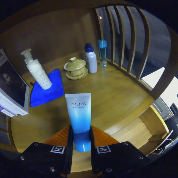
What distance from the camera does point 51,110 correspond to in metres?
0.225

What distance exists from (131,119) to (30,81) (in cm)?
43.0

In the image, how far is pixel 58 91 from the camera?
25.4 centimetres

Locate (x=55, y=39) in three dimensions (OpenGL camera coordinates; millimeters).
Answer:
(-121, 223, -237)

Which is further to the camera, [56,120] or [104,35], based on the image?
[104,35]

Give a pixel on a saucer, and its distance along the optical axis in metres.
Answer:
[75, 68], 0.262 metres

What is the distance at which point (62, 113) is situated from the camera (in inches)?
8.50

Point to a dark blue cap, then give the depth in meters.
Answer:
(89, 48), 0.241 meters

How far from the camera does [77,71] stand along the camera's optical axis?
27.4cm

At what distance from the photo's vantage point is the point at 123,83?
27.9 centimetres

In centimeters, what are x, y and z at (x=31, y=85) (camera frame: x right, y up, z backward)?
(-27.0, 2.3, -31.1)

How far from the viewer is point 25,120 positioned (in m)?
0.195

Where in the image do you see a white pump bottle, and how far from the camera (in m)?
(37, 70), 0.204 m

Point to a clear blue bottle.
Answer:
[102,52]

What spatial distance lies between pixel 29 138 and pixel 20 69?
0.304 metres

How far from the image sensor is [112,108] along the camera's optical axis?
0.217 m

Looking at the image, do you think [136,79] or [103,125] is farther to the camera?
[136,79]

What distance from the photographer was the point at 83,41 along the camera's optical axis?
0.978 ft

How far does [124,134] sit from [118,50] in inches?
15.44

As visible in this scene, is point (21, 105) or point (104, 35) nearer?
point (21, 105)

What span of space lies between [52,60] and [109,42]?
0.270 m

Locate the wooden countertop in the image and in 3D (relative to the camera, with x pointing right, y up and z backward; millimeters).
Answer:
(115, 99), at (83, -34, -237)

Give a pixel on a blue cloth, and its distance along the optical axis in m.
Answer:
[49, 91], 0.255 m
